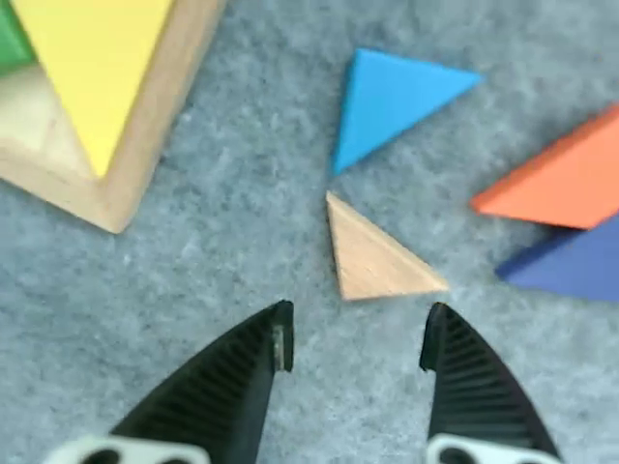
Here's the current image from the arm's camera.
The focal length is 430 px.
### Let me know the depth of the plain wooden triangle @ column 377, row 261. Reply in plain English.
13.3 centimeters.

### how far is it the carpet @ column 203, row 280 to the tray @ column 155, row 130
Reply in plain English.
I get 5.1 centimeters.

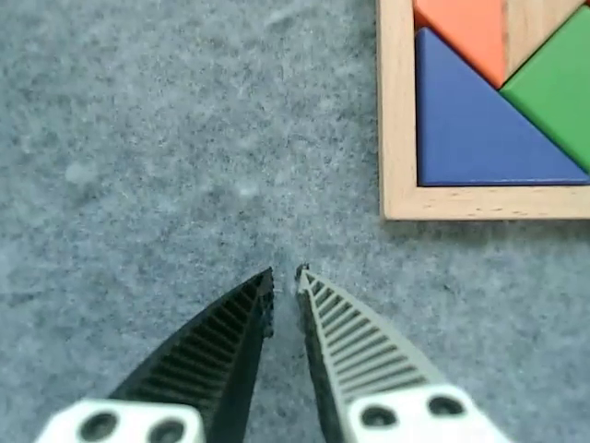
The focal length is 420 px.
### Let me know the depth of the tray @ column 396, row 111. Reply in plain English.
12.1 centimeters.

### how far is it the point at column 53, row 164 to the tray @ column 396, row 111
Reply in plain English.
I get 10.9 centimeters.

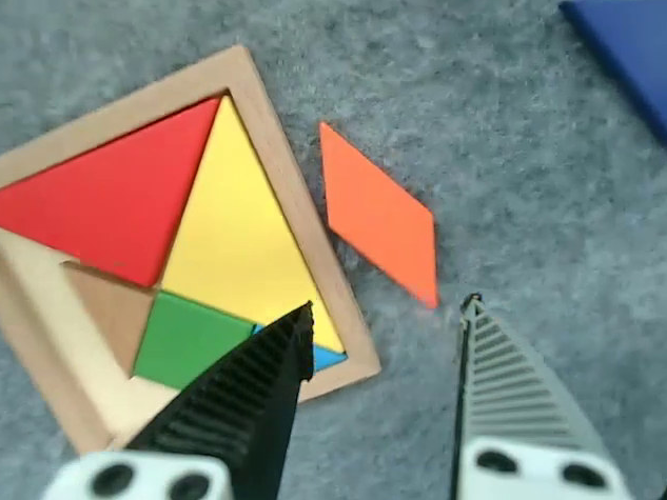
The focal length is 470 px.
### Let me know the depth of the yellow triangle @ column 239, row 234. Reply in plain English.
15.9 centimeters.

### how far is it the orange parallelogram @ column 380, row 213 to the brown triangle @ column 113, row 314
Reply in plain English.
I get 10.0 centimeters.

